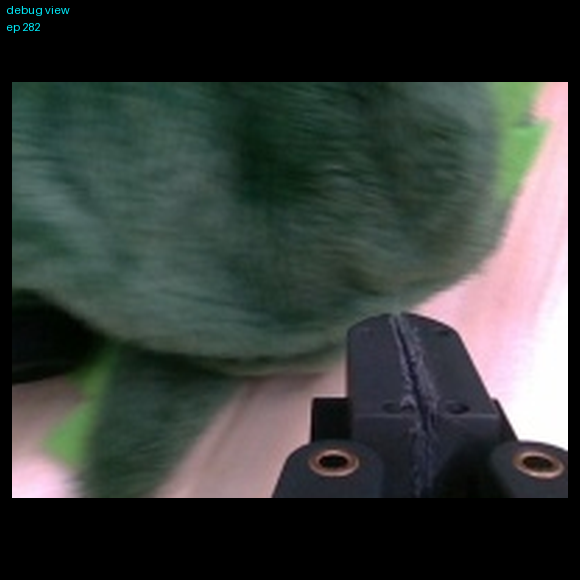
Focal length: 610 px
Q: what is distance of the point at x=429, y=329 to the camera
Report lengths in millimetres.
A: 104 mm
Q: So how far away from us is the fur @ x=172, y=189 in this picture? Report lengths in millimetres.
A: 108 mm
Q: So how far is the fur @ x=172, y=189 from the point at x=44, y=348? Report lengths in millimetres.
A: 48 mm
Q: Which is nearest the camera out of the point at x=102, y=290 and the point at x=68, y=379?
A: The point at x=102, y=290
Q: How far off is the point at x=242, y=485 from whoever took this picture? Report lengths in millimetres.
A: 136 mm
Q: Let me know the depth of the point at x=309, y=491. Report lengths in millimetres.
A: 66 mm
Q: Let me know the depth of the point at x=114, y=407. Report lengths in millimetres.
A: 135 mm
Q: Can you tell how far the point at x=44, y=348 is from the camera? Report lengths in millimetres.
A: 131 mm
